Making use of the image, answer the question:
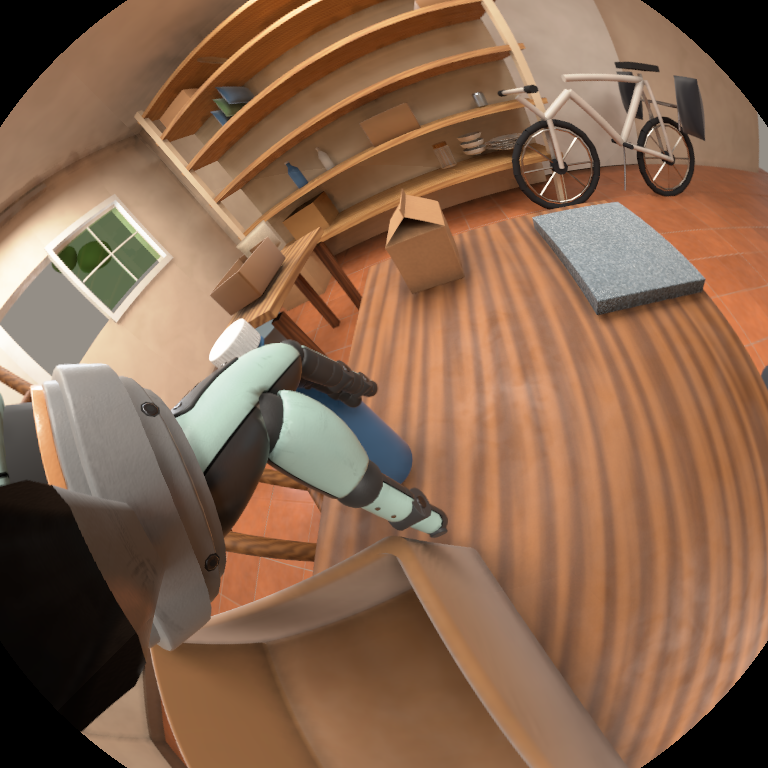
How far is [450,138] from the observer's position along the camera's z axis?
1589 millimetres

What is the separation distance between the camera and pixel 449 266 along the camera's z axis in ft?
1.354

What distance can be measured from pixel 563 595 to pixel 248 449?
0.255 metres

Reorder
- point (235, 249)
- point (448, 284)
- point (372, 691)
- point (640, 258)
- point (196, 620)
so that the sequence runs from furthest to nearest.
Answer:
point (235, 249)
point (448, 284)
point (640, 258)
point (372, 691)
point (196, 620)

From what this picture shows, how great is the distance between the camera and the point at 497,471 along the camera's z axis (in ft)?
0.796

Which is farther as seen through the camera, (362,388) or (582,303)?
(582,303)

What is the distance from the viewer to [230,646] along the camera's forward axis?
17.8cm

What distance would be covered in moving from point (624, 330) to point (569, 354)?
3.36 inches

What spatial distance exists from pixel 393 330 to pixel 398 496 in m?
0.360

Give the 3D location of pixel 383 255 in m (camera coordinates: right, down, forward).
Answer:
(-0.004, -1.057, 2.126)

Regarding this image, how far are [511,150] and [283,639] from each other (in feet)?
9.014

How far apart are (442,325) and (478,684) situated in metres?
0.389

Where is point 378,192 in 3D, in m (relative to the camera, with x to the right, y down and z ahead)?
(-0.049, -1.702, 2.072)

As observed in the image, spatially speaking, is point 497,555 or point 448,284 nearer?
point 497,555

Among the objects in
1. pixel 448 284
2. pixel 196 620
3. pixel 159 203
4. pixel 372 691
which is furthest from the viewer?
pixel 159 203

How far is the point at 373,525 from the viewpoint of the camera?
0.270 metres

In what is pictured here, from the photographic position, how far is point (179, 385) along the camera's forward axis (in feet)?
6.358

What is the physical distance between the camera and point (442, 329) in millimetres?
384

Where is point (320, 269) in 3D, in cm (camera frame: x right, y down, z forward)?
(-55.1, -99.3, 223.4)

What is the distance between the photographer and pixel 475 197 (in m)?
2.006

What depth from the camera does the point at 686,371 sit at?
0.565 feet

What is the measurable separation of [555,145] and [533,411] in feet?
6.313

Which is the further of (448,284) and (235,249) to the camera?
(235,249)
